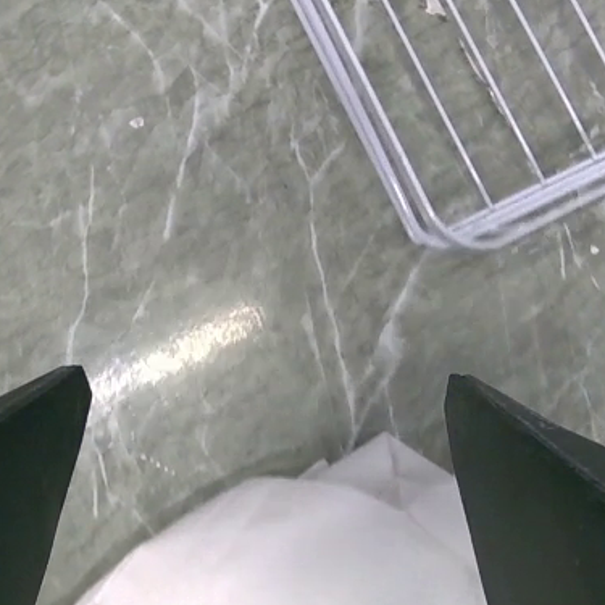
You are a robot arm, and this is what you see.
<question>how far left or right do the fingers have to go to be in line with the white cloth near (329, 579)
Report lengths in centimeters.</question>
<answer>right: 2.4</answer>
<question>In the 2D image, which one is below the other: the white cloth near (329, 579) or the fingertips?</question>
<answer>the white cloth near (329, 579)</answer>
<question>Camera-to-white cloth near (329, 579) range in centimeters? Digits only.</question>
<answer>27.8</answer>
